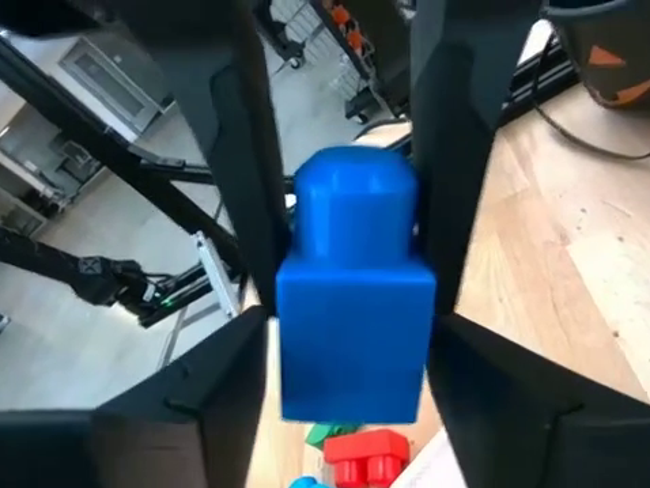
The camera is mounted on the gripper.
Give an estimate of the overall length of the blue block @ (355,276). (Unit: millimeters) 61 mm.
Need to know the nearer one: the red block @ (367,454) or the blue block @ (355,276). The blue block is closer.
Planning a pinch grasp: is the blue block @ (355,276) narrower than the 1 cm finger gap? No.
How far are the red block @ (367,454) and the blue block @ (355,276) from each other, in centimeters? Approximately 30.2 cm.
